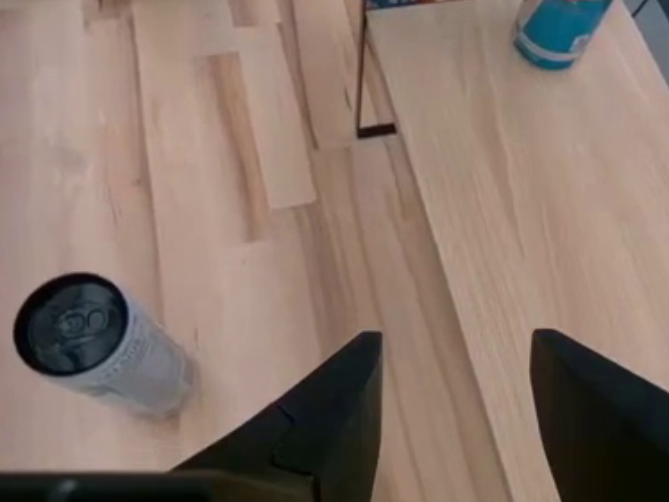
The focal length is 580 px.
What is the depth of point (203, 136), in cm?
52.0
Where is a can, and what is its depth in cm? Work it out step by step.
Location: (93, 345)
Edges: (84, 392), (130, 301)
Apparent size = √((130 − 84)² + (392 − 301)²) = 102 px
True size ≈ 5.1 cm
Distance from the camera = focal length × true size ÷ apparent size = 580 × 5.1 ÷ 102 = 29.0 cm
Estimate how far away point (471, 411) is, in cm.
45.3
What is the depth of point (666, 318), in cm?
34.0
